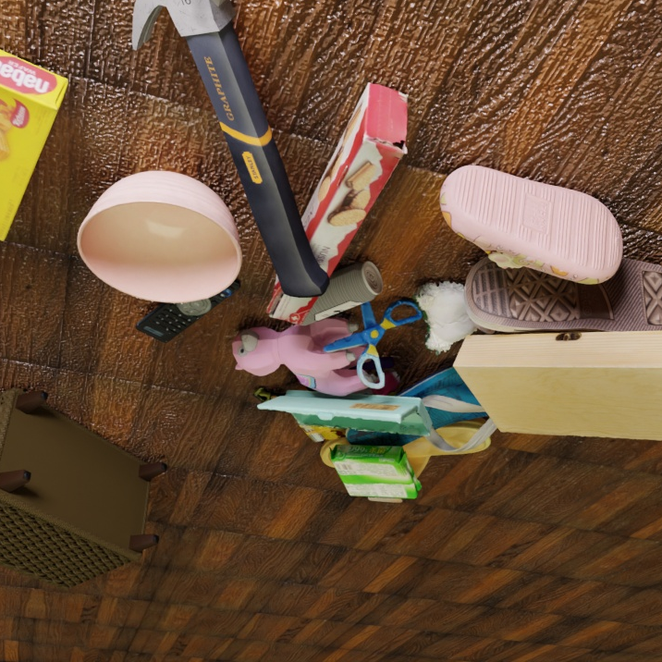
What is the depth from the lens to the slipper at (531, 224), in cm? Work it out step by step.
Edge pixels: (440, 203), (623, 250)
Real size across the view ≈ 18.3 cm
Size in the image = sqrt((623 - 440)^2 + (250 - 203)^2) = 189 px
Focal length ≈ 850 px
Depth = focal length * real size / size in the image = 850 * 18.3 / 189 = 82.3 cm
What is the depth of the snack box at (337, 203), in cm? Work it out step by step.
Edge pixels: (400, 92), (284, 321)
Real size across the view ≈ 24.3 cm
Size in the image = sqrt((400 - 284)^2 + (321 - 92)^2) = 257 px
Depth = focal length * real size / size in the image = 850 * 24.3 / 257 = 80.4 cm
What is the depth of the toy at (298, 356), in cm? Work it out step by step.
Edge pixels: (236, 368), (355, 355)
Real size across the view ≈ 14.5 cm
Size in the image = sqrt((355 - 236)^2 + (368 - 355)^2) = 120 px
Depth = focal length * real size / size in the image = 850 * 14.5 / 120 = 102.7 cm
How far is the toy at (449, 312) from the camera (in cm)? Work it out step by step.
Edge pixels: (429, 282), (447, 351)
Real size across the view ≈ 8.1 cm
Size in the image = sqrt((447 - 429)^2 + (351 - 282)^2) = 71 px
Depth = focal length * real size / size in the image = 850 * 8.1 / 71 = 97.0 cm
